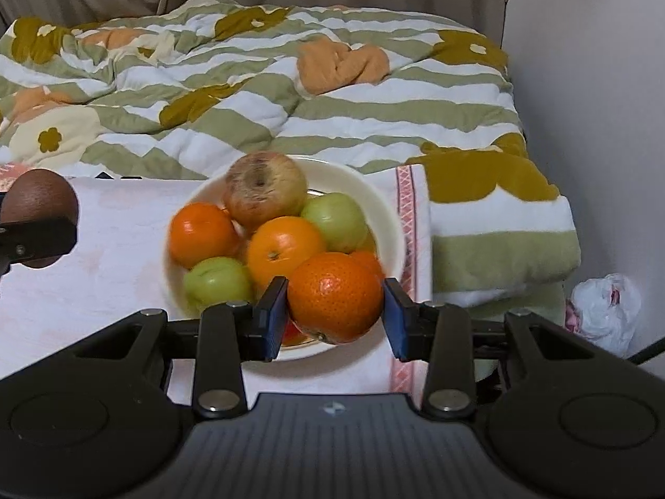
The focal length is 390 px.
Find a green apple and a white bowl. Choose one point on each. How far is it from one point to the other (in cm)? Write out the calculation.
Green apple: at (337, 215), depth ~ 29.9 cm
White bowl: at (325, 177), depth ~ 37.0 cm
Offset across the image ~ 3.4 cm
Depth offset = 37.0 - 29.9 = 7.1 cm
Total distance = sqrt(offset across the image**2 + depth offset**2) = sqrt(3.4**2 + 7.1**2) = 7.9 cm
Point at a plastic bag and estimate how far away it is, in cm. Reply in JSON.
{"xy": [609, 303], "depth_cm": 53.8}
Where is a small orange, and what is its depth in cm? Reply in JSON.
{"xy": [202, 232], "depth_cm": 29.5}
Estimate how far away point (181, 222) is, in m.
0.301
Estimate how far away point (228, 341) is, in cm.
8.0
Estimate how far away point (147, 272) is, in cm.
32.6
